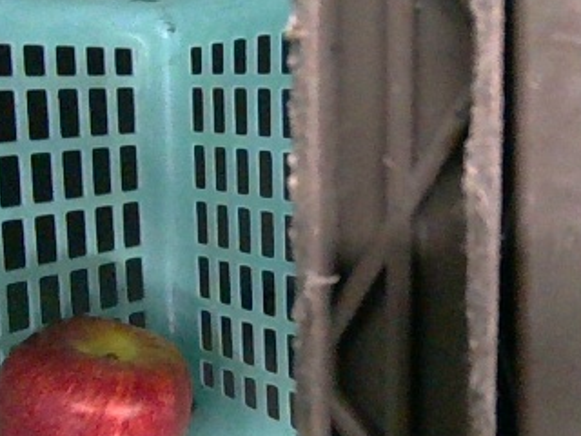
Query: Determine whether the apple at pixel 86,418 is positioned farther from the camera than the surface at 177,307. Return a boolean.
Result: false
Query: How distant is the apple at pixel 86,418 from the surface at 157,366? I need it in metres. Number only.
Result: 0.034
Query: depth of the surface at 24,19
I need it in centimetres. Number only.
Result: 30.5
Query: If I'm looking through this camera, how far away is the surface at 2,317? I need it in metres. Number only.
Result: 0.327
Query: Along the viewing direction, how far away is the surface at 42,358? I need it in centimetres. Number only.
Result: 28.3
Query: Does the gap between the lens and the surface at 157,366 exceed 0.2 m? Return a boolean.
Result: true
